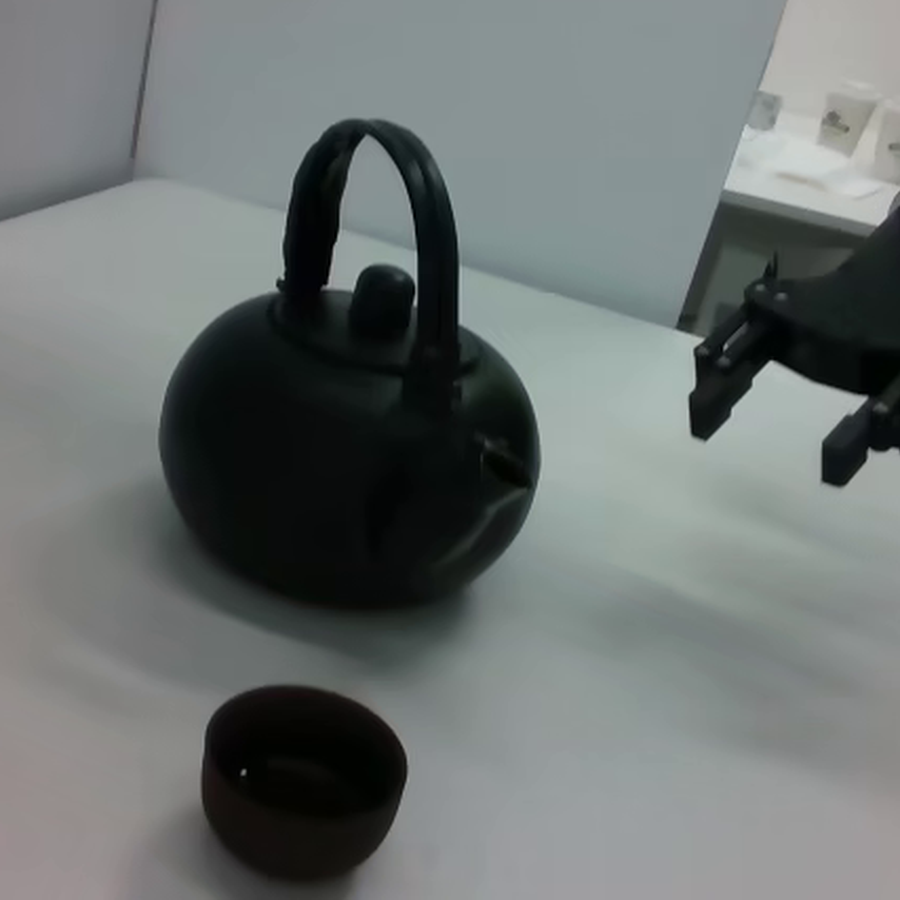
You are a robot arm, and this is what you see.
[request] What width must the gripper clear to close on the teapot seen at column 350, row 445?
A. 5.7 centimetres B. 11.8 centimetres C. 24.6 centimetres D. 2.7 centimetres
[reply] B
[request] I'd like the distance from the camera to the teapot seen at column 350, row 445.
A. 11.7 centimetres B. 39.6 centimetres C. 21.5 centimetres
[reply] B
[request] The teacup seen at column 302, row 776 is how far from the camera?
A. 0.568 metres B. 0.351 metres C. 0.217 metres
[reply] B
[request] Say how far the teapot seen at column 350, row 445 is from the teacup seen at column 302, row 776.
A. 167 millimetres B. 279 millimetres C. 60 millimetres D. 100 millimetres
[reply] D
